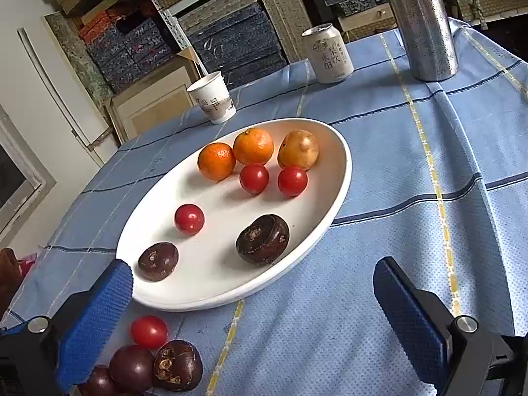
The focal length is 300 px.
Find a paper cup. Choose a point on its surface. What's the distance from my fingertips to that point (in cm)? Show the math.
Where the fingertips would meet: at (256, 259), depth ≈ 12.9 cm
Paper cup: at (213, 97), depth ≈ 53.3 cm
Ahead = object depth - fingertip depth = 53.3 - 12.9 = 40.4 cm
Right of the fingertips ≈ -7.5 cm
Down from the fingertips ≈ -17.7 cm
Straight-line distance = sqrt(ahead^2 + right^2 + down^2) = sqrt(40.4^2 + (-7.5)^2 + (-17.7)^2) = 44.7 cm
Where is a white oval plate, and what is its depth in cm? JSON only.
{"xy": [317, 230], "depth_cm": 19.4}
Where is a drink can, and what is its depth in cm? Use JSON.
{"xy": [328, 54], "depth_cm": 43.0}
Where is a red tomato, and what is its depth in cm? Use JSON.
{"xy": [149, 332], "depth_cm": 20.6}
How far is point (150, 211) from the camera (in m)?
0.354
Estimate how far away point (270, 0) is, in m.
1.179
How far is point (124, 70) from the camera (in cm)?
156.8
